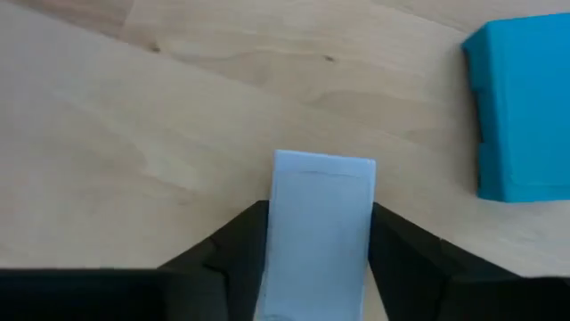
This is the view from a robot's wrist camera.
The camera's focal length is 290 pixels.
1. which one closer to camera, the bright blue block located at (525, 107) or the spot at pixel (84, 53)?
The nearer one is the bright blue block located at (525, 107).
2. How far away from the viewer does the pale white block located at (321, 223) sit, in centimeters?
Estimated at 9.6 centimeters.
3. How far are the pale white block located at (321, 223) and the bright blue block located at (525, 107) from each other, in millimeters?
About 75 millimeters apart.
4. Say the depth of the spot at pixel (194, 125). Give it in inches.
It's roughly 4.4 inches from the lens.
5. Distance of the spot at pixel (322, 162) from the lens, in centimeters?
Roughly 9.6 centimeters.
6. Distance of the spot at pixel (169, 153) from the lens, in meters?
Its depth is about 0.112 meters.
